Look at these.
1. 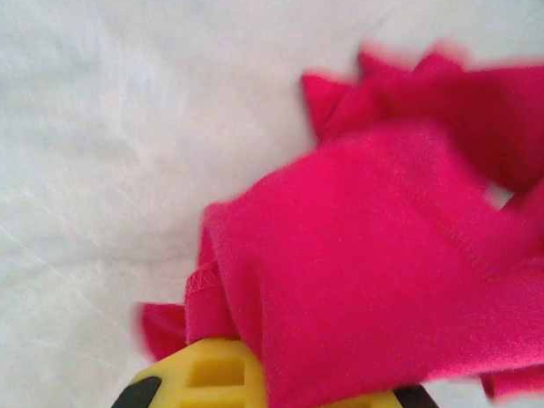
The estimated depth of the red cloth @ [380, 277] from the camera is 8.1 cm.
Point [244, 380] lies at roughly 6.2 cm from the camera.
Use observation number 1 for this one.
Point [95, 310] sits 19.2 cm from the camera.
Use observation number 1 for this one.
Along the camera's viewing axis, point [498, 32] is 35.9 cm out.
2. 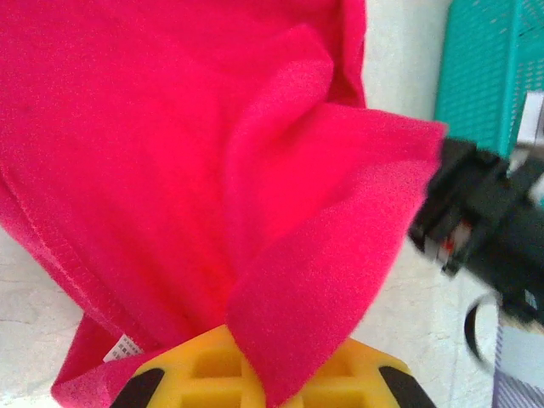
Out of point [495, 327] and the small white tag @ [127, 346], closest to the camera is the small white tag @ [127, 346].
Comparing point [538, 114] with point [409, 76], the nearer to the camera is point [538, 114].
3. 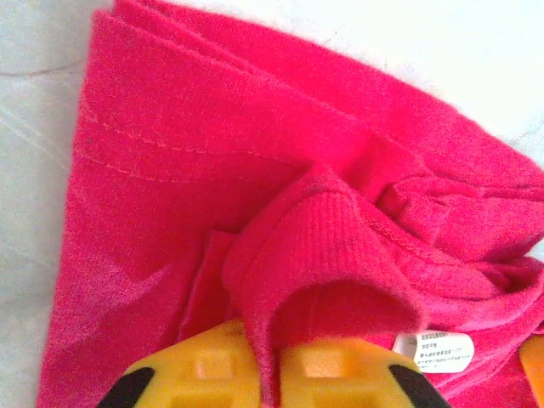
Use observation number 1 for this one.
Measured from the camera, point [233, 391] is 5.8 cm away.
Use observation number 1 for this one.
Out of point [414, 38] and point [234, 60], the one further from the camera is point [414, 38].
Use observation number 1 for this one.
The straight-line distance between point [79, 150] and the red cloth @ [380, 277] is 18.7 cm.
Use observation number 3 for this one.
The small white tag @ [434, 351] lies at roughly 10.3 cm from the camera.
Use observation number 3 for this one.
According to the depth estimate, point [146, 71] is 6.4 cm from the camera.
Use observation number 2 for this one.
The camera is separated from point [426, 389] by 46.2 cm.
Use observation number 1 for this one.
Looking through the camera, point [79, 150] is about 19.8 cm away.
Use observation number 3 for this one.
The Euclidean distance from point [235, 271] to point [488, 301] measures 9.1 cm.
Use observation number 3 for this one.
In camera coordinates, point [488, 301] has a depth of 11.2 cm.
